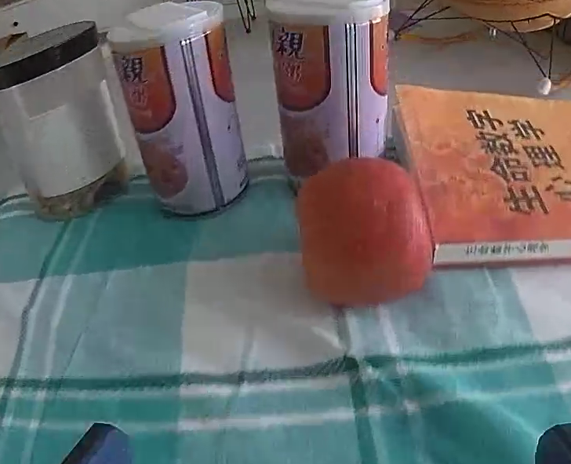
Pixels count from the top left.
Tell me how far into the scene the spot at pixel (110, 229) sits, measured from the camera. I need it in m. 0.297 m
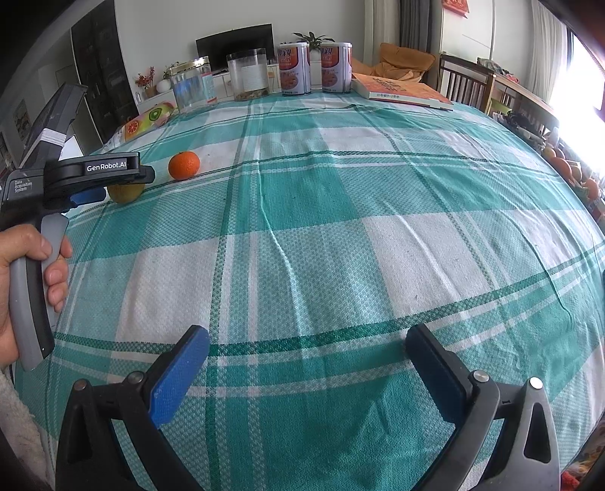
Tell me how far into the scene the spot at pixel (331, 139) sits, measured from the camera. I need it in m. 0.240 m
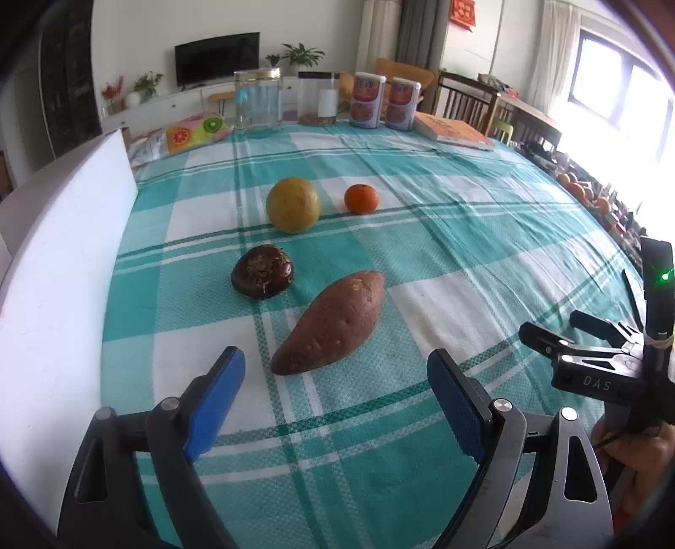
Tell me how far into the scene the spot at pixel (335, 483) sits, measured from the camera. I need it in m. 0.108 m
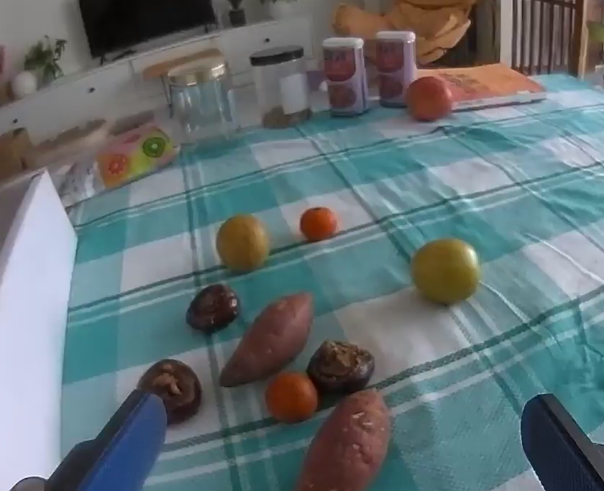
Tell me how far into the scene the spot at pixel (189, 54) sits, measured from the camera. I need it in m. 2.591 m
